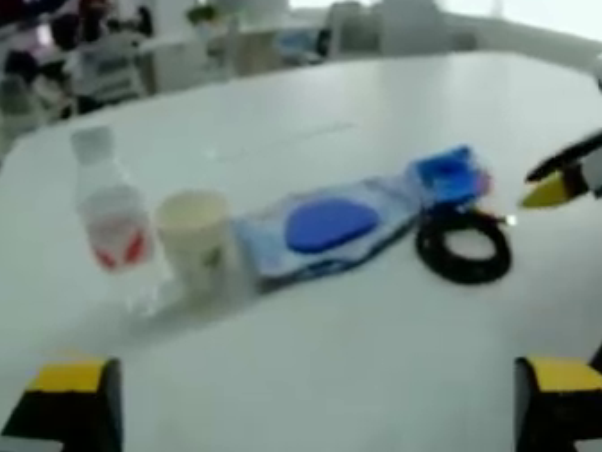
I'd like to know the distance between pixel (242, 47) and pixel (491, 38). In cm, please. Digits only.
204.7

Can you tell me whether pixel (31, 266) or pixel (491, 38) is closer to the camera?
pixel (31, 266)

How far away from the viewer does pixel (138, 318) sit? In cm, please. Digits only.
32.1

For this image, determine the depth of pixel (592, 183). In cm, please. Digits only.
25.7

